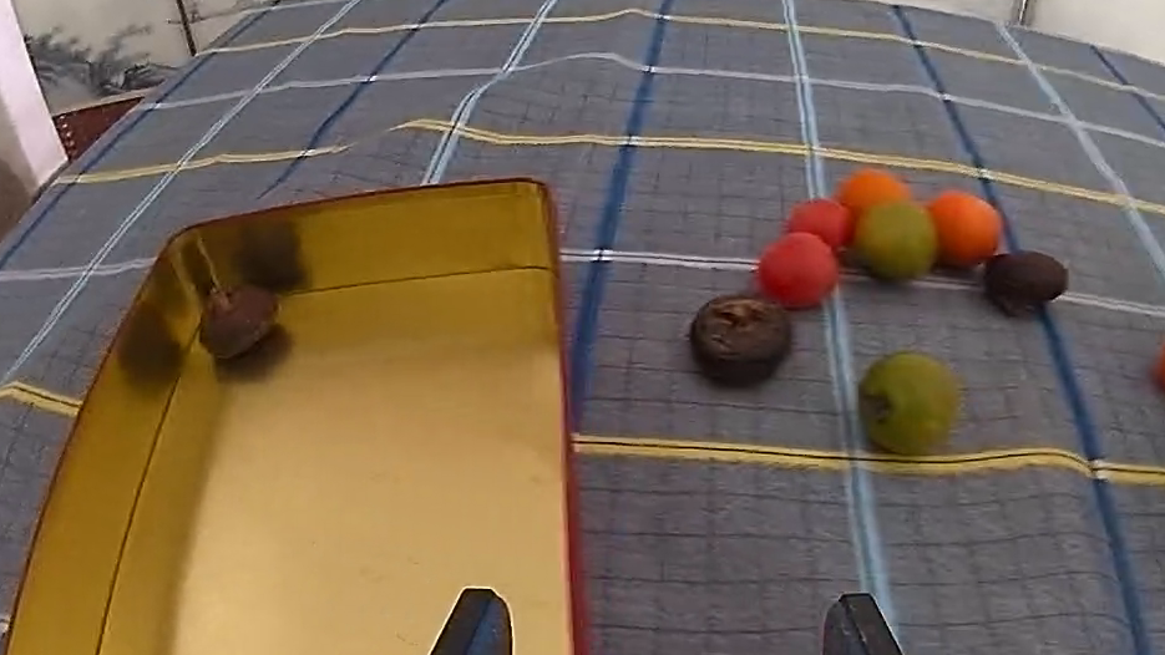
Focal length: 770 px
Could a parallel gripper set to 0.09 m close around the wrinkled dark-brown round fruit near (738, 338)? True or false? True.
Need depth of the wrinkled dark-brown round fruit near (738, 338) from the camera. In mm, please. 282
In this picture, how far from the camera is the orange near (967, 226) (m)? 0.323
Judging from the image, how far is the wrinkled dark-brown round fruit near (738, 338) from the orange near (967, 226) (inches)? 5.2
